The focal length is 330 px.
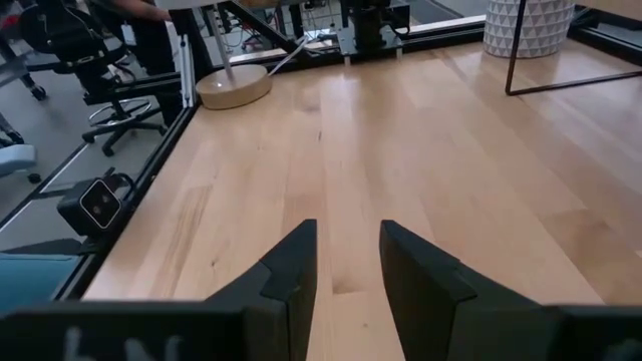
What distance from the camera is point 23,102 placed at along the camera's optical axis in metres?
2.659

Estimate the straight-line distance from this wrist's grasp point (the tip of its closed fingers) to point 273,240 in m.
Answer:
0.218

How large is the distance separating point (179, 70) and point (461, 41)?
0.554 m

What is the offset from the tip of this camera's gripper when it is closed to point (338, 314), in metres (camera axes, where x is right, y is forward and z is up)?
(0.002, 0.139, -0.082)

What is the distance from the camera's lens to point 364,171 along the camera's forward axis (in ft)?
1.240

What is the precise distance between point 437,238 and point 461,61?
416 mm

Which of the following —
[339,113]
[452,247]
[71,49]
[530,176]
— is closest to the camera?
[452,247]

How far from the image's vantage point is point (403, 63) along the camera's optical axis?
0.611 m

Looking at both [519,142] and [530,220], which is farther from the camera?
[519,142]

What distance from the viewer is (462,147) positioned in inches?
15.09

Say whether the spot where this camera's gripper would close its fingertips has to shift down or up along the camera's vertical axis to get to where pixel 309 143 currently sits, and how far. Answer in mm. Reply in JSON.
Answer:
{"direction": "up", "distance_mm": 69}

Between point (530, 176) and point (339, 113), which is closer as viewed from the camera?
point (530, 176)

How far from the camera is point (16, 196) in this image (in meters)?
1.839

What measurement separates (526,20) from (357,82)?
0.279m

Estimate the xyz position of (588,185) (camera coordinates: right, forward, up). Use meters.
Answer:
(0.254, 0.309, -0.003)

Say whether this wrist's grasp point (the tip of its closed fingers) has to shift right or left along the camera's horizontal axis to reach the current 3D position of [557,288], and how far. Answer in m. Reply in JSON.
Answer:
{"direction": "right", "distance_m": 0.161}

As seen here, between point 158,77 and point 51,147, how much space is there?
1881mm

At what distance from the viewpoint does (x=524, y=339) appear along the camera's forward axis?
0.042 meters

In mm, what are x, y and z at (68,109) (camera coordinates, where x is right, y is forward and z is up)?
(-1918, 2459, 544)

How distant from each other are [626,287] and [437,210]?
0.467 feet

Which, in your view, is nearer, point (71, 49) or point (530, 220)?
point (530, 220)

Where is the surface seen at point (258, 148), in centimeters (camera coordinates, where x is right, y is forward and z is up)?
(-8.7, 45.2, 4.5)

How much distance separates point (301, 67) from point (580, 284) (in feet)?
1.879

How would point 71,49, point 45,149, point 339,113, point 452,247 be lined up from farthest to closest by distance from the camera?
point 45,149 → point 71,49 → point 339,113 → point 452,247

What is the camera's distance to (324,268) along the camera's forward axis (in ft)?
0.924

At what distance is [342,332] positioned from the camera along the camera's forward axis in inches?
9.30

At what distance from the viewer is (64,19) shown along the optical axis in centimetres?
62.0
